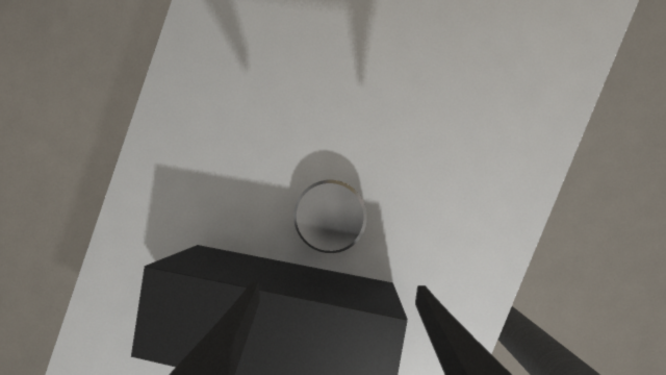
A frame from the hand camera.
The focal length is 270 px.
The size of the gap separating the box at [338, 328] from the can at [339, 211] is 2.9cm.
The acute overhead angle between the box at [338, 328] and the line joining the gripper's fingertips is 8 degrees.
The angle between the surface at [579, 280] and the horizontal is 0 degrees.
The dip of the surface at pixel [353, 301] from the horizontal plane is 90 degrees.
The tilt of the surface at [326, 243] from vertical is 90 degrees.
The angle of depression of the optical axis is 85 degrees.
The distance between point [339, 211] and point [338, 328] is 11.7cm.
